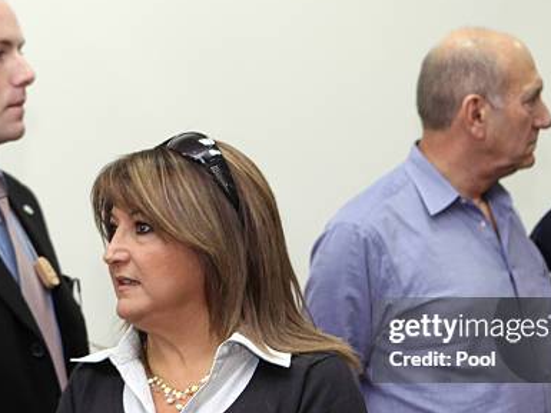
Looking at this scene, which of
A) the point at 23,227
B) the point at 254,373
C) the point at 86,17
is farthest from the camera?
the point at 86,17

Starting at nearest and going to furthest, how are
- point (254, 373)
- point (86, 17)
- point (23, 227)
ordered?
1. point (254, 373)
2. point (23, 227)
3. point (86, 17)

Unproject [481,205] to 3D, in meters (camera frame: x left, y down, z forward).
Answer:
(-0.50, 0.00, 3.31)

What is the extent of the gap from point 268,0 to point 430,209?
3.02 feet

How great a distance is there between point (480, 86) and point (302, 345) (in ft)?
4.52

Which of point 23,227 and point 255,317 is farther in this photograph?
point 23,227

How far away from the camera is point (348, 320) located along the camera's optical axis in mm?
3036

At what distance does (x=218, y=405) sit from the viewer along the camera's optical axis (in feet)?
6.74

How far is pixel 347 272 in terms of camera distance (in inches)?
120

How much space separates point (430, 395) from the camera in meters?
3.02

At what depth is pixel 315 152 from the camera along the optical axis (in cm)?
385

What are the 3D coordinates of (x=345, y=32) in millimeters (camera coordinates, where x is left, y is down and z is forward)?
(-200, -499, 3888)

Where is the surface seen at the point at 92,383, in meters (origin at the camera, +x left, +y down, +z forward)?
(0.29, 0.28, 2.17)

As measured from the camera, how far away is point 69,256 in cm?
354

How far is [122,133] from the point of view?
357 cm

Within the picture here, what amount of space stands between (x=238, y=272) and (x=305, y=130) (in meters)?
1.75

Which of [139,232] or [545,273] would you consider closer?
[139,232]

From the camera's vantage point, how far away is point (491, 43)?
11.0 feet

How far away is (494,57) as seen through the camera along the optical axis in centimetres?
332

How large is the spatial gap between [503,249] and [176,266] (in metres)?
1.30

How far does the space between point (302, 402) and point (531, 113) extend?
1517mm

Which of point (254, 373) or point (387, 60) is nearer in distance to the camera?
point (254, 373)

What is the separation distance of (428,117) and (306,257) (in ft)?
2.46
